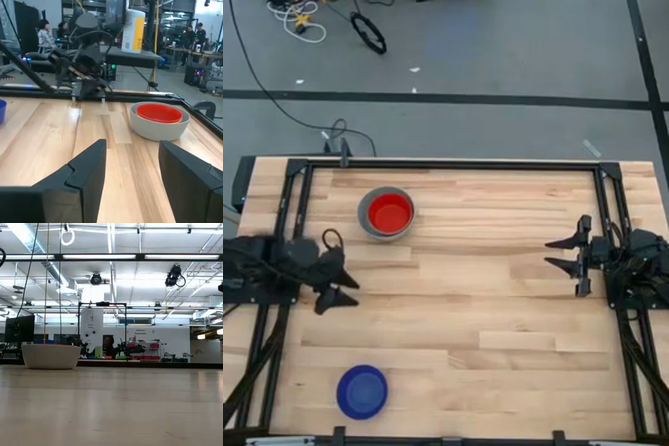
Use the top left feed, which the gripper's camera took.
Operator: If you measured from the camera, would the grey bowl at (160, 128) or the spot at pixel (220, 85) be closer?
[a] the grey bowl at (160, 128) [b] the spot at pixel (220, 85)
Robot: a
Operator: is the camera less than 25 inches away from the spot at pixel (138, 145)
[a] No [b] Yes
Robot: b
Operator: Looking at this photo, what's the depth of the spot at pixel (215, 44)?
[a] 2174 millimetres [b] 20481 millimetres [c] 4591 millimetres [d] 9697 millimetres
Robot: c
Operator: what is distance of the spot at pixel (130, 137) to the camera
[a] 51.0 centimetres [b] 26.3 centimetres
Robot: a
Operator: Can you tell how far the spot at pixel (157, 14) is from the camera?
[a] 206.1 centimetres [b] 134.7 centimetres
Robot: b
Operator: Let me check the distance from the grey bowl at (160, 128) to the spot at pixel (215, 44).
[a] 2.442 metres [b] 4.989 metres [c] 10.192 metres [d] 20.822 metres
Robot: b
